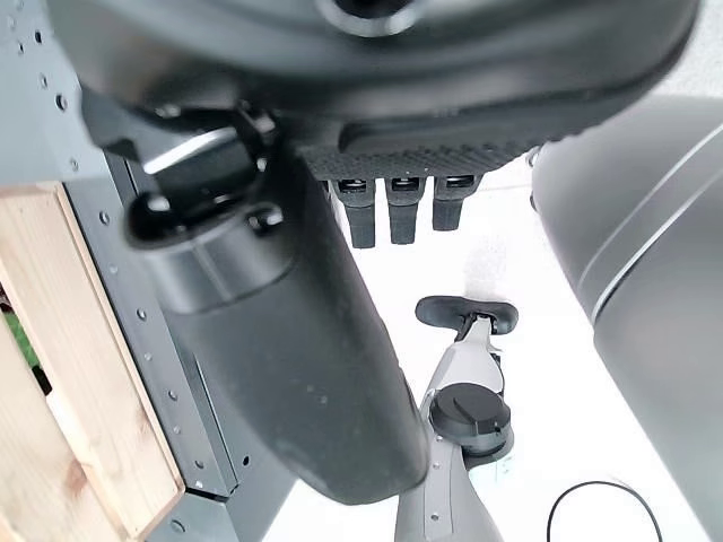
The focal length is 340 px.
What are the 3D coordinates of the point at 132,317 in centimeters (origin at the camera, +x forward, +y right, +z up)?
(33.1, -22.2, -3.9)

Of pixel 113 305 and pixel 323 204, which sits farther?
pixel 113 305

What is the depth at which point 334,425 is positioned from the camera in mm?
83

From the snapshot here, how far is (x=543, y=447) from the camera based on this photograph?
0.675 metres

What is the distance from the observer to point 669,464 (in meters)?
0.128

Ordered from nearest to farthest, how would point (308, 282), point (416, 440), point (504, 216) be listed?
point (308, 282) → point (416, 440) → point (504, 216)

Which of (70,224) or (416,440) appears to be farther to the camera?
(70,224)

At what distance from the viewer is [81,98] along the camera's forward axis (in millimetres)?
56

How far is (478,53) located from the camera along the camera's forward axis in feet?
0.157

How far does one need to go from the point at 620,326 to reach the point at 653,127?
102mm

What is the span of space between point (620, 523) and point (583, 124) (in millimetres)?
936

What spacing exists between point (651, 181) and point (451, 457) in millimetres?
316

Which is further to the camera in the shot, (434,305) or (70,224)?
(434,305)

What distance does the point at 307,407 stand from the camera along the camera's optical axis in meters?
0.079

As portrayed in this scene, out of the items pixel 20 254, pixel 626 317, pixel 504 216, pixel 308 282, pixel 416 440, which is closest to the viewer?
pixel 308 282

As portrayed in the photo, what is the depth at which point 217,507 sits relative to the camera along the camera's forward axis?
402 millimetres

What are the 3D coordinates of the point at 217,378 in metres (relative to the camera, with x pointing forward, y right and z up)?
(0.075, -0.032, -0.022)

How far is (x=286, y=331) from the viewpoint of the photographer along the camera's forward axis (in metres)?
0.067

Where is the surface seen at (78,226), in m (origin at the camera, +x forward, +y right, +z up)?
(0.313, -0.260, 0.047)

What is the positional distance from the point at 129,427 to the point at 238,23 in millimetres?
436

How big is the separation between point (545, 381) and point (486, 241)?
11.36 inches

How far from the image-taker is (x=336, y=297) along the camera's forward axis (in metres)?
0.072

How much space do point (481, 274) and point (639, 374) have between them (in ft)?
1.615
